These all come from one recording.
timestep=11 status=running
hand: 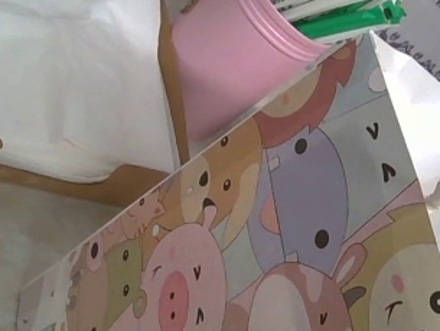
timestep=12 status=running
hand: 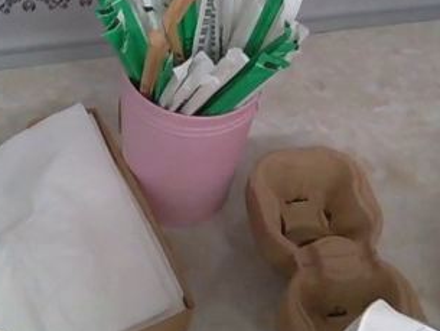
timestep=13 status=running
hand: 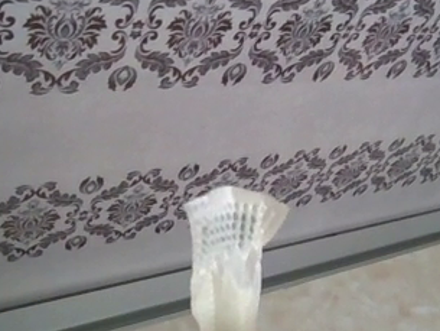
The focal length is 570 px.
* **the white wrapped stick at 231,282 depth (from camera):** 8 cm
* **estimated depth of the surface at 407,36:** 32 cm
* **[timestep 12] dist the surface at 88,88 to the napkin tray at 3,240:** 22 cm
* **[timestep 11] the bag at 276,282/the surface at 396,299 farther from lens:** the bag at 276,282
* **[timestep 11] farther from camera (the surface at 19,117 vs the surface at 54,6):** the surface at 54,6
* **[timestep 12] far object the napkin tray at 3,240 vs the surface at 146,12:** the napkin tray at 3,240
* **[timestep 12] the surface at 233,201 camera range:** 55 cm
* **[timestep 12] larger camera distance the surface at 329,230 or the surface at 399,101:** the surface at 399,101
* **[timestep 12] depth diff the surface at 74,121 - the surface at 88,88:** -11 cm
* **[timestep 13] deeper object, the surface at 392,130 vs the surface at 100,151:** the surface at 392,130
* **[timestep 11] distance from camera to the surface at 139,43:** 46 cm
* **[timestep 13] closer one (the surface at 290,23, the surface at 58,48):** the surface at 58,48
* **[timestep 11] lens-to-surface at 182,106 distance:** 47 cm
